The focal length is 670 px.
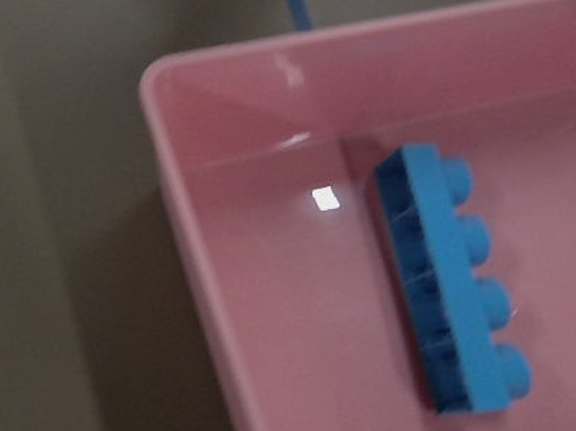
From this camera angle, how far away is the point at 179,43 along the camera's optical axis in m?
0.36

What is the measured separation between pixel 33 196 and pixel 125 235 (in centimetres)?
4.9

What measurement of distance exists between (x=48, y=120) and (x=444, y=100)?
208 millimetres

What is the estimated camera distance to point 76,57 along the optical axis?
1.128 ft

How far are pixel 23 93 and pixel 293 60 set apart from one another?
0.15m

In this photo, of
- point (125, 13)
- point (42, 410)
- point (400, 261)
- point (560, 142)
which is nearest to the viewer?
point (42, 410)

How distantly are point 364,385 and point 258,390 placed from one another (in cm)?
5.1

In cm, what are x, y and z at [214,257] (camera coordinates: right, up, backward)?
(-3.6, -2.0, -32.6)

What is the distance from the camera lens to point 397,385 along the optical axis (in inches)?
12.84

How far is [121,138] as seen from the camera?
13.21 inches

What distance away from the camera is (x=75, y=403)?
0.29 meters

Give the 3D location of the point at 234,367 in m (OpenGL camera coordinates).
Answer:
(-0.017, -0.049, -0.214)

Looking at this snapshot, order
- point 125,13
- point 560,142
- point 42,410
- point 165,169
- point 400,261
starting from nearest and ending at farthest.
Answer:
point 165,169 → point 42,410 → point 400,261 → point 125,13 → point 560,142

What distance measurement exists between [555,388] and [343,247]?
12.4 centimetres

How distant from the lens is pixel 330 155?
1.169 ft

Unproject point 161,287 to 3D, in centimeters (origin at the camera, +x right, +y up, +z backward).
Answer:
(-6.1, -3.4, -31.7)

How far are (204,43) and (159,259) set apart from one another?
4.92 inches

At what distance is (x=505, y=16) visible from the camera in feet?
0.96

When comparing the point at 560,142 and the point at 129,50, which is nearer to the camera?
the point at 129,50

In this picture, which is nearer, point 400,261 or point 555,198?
point 400,261

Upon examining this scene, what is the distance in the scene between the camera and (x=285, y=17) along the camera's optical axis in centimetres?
37.9

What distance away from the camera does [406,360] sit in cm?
33.1

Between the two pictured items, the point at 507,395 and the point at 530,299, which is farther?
the point at 530,299
